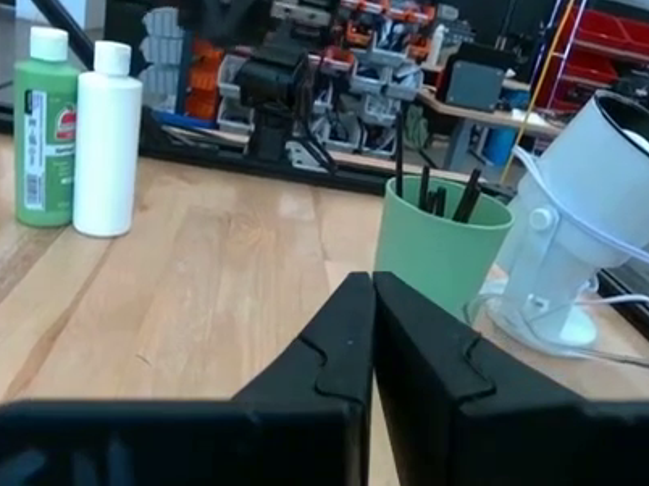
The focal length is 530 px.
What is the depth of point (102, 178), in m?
0.436
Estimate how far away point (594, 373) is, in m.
0.416
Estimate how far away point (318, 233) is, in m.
0.555
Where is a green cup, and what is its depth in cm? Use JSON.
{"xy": [438, 251], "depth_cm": 32.3}
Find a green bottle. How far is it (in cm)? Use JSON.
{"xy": [44, 73], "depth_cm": 39.3}
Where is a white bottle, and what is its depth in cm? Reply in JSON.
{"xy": [108, 89], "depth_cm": 41.0}
